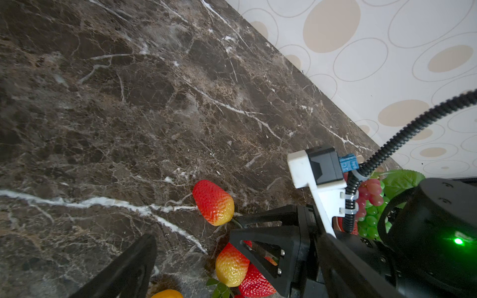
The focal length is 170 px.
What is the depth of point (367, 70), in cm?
40.5
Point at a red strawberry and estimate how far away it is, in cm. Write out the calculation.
Pixel: (214, 202)
Endpoints: (199, 181), (228, 221)
Apparent size = √((228 − 199)² + (221 − 181)²) = 49 px
True size ≈ 6.0 cm
Depth = focal length × true size ÷ apparent size = 170 × 6.0 ÷ 49 = 20.8 cm
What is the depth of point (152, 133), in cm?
21.4
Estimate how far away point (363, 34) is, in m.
0.348
